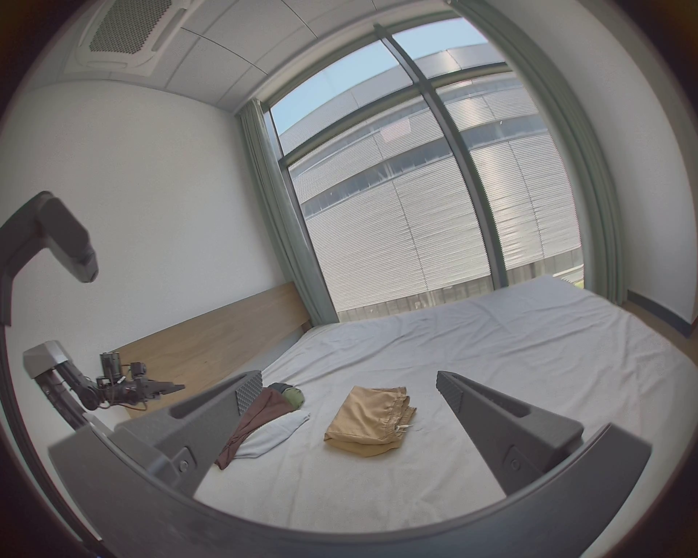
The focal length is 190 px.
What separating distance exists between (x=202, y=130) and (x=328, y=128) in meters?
1.156

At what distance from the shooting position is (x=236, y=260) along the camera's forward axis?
1.307 m

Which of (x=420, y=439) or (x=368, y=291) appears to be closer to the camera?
(x=420, y=439)

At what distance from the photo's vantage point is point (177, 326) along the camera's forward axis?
784mm

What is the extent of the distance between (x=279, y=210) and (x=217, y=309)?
3.187ft

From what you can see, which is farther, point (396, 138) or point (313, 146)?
point (313, 146)

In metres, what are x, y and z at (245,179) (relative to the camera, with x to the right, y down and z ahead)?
(-0.983, -0.950, 1.529)

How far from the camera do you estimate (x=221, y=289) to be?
1.137 m

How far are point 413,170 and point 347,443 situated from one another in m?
1.589

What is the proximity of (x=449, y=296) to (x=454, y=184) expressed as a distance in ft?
2.711

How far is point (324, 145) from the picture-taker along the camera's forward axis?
1461mm

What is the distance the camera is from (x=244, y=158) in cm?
155.9

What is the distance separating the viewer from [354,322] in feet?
4.978

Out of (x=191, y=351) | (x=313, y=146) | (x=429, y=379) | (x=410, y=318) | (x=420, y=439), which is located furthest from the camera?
(x=313, y=146)

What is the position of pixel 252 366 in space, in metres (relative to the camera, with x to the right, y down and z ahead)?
(-0.629, 0.573, 1.092)

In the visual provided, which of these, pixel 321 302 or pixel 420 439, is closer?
pixel 420 439

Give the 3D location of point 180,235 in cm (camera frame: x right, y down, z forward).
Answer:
(-108.6, -28.3, 94.6)

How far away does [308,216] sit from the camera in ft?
5.471

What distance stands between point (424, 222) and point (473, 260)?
45.4 centimetres

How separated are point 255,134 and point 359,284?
1781mm

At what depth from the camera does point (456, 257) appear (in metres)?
1.257

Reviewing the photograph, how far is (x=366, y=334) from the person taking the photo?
1.211 m

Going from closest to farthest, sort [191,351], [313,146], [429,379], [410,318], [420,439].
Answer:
[420,439] < [429,379] < [191,351] < [410,318] < [313,146]
